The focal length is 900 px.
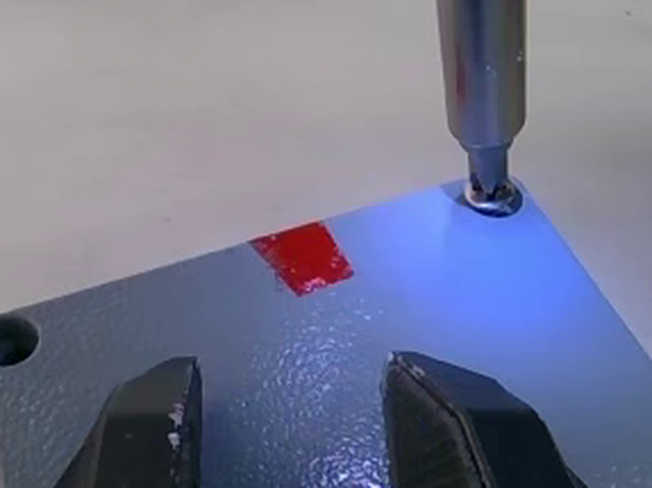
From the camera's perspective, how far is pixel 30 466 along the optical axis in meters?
0.098

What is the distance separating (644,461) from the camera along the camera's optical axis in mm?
105

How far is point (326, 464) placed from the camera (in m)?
0.103

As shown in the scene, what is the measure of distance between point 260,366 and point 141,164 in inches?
4.26

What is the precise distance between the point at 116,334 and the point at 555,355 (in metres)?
0.055

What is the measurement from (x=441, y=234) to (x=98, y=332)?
48mm

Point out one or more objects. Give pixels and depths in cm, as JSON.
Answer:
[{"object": "grey lid", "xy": [616, 386], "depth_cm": 11.1}]

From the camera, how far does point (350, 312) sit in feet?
0.378

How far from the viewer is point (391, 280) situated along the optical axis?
11.9 cm

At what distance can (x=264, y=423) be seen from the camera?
0.106m

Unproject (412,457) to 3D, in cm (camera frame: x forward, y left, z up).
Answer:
(9.0, -0.9, -2.2)

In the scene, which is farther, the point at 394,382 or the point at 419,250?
the point at 419,250

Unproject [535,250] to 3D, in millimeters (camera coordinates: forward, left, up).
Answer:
(126, -28, -1)

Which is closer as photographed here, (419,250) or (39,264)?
(419,250)

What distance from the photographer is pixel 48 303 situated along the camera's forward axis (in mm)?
119

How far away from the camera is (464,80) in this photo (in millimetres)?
130

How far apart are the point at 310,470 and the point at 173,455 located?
3.2 centimetres
